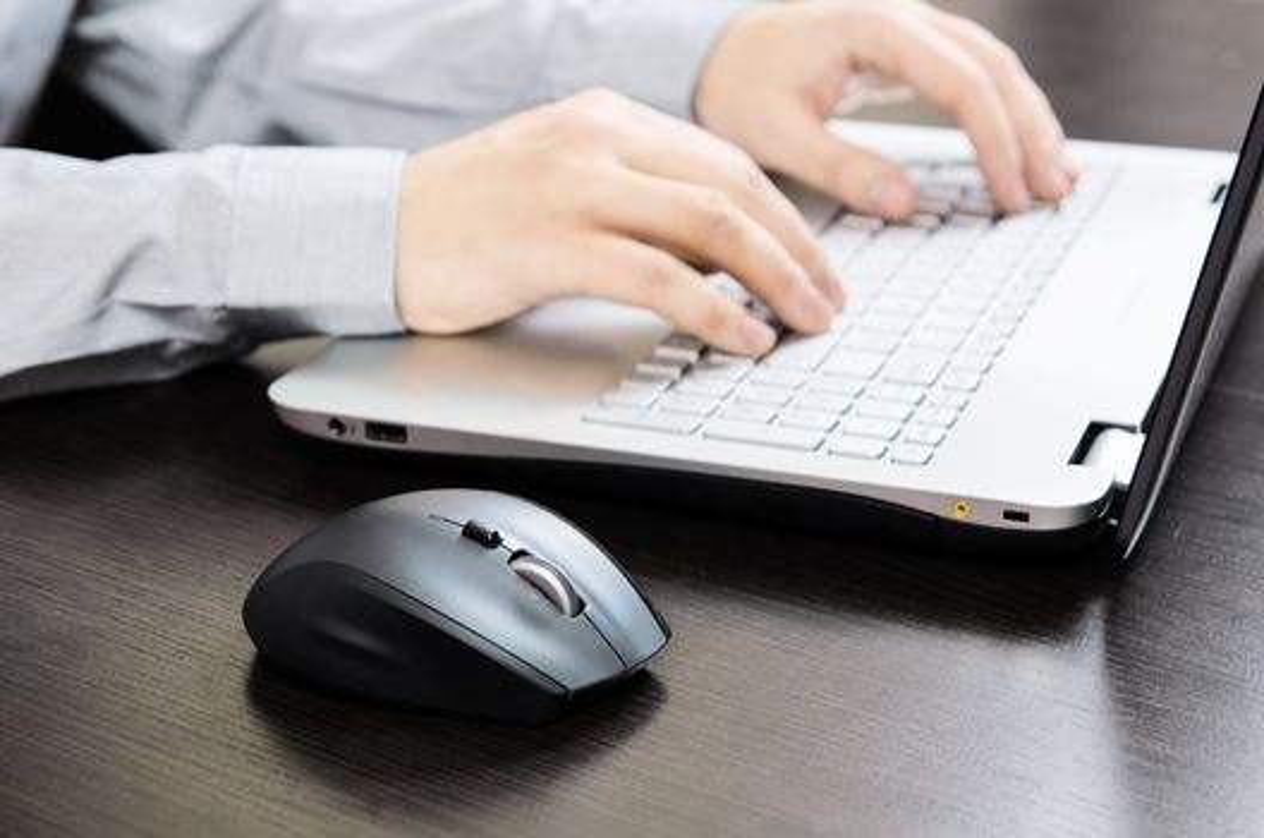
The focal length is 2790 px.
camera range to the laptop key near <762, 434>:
96.4 cm
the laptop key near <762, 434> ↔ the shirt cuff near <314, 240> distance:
22.4 cm
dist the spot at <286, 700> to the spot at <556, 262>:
23.9 cm
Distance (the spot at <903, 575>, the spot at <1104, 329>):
16.6 cm
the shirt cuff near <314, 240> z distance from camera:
109.1 cm
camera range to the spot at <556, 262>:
105.4 cm
